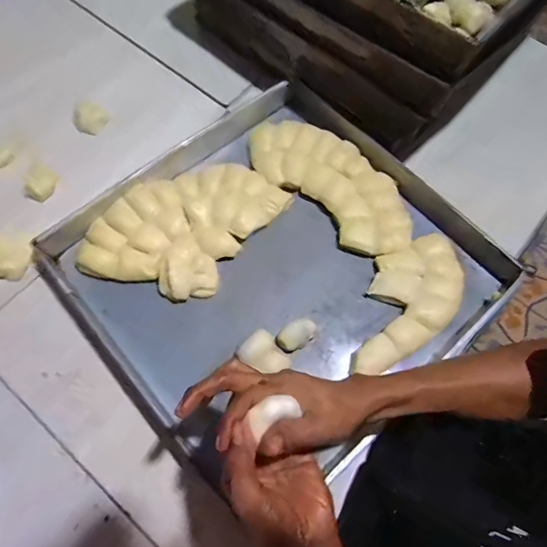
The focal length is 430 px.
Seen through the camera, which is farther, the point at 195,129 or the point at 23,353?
the point at 195,129

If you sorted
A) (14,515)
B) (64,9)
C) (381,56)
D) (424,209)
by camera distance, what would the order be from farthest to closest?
(64,9) → (424,209) → (381,56) → (14,515)

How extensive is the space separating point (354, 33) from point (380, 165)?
0.593 ft

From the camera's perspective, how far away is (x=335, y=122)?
660mm

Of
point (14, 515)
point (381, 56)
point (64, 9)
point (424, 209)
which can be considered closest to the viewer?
point (14, 515)

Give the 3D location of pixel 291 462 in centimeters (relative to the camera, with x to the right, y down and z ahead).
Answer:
(1.5, 15.9, 36.0)

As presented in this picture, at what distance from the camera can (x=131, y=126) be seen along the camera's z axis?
786 mm

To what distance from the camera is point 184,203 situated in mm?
604

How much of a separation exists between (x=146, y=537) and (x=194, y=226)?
0.376 metres

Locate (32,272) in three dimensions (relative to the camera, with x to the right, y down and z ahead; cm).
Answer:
(-33.3, -0.2, 59.0)

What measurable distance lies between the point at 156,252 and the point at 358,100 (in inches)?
14.27

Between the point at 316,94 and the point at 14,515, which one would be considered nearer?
the point at 14,515

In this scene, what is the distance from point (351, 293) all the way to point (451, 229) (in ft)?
0.568

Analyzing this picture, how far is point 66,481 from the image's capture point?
1.584ft

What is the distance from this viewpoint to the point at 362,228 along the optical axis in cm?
60.0

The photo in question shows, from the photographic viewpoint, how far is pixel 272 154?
0.649m

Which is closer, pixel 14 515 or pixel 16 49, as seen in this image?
pixel 14 515

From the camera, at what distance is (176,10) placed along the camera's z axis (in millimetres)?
788

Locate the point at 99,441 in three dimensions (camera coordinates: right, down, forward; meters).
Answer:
(-0.208, 0.201, 0.510)

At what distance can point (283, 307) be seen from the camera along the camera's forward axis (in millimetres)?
567

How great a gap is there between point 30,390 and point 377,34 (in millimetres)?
614

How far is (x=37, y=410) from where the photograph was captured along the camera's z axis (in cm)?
52.0

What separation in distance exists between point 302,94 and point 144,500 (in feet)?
1.929
